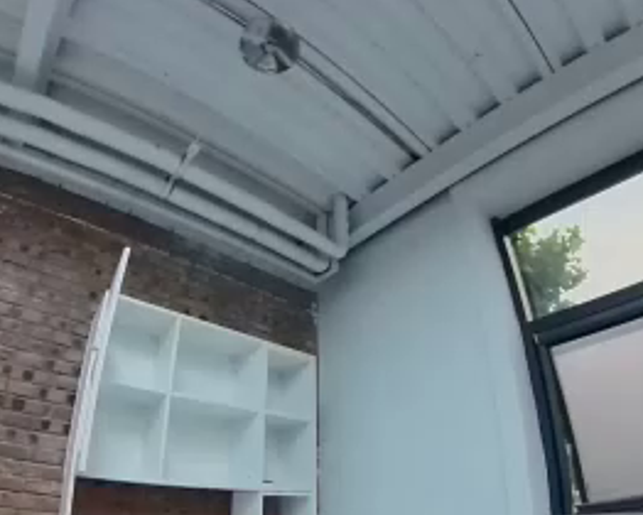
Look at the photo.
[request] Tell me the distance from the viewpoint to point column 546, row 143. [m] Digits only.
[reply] 1.7
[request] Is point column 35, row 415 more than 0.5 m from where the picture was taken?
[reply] yes
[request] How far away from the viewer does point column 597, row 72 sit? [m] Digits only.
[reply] 1.5
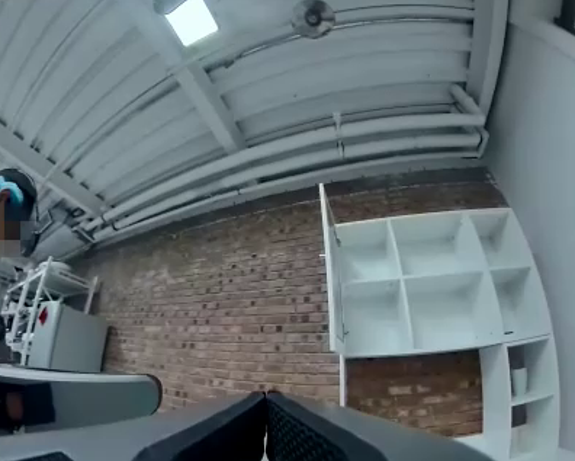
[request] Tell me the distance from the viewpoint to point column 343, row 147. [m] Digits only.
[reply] 1.5
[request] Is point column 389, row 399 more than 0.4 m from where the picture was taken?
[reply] yes
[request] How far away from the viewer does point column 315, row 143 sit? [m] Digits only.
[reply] 1.4
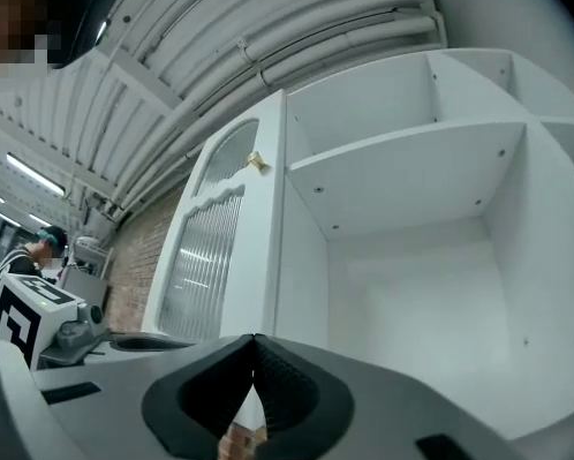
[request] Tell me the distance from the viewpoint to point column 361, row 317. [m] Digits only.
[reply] 0.3
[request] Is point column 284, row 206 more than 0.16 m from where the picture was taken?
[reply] yes
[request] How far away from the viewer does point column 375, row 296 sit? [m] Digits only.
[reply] 0.3
